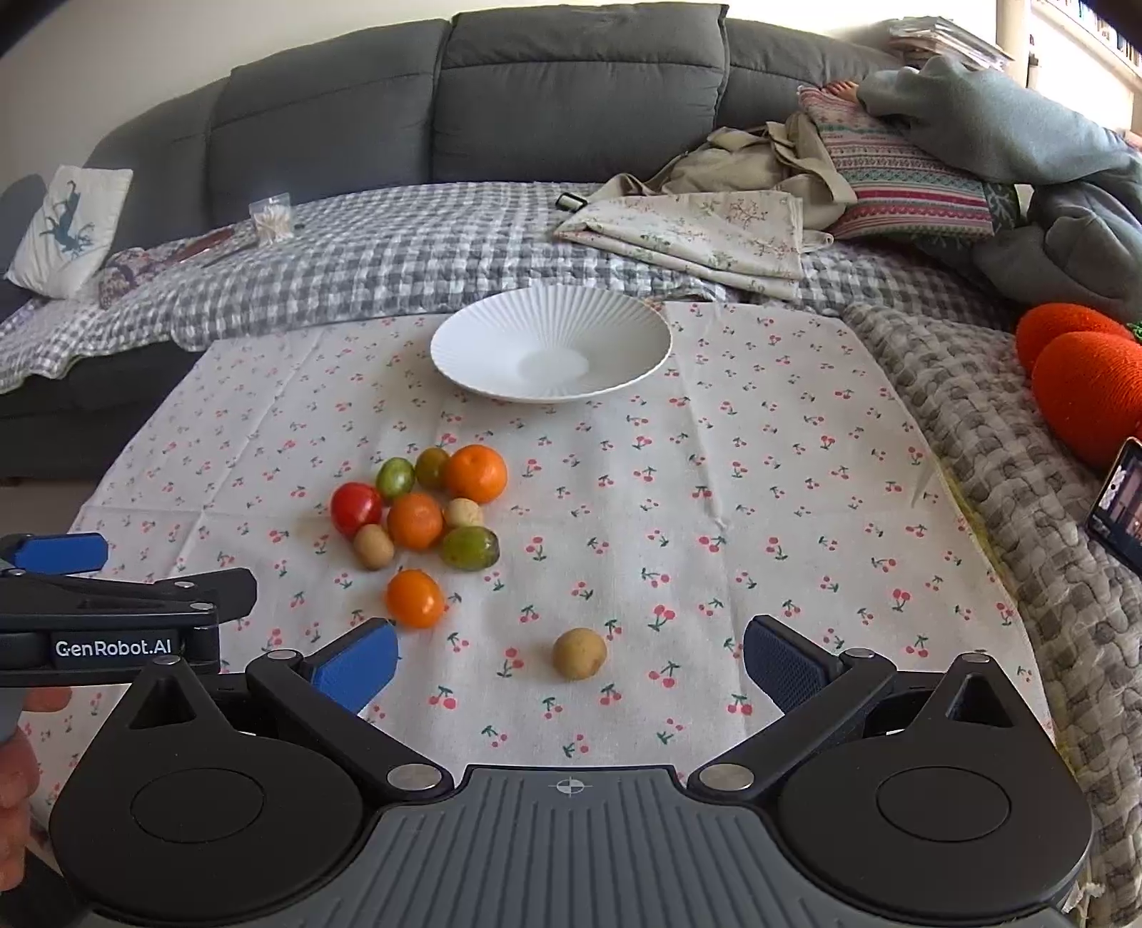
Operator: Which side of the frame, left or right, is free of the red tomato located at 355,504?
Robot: Right.
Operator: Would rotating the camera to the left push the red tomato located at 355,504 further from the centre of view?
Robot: No.
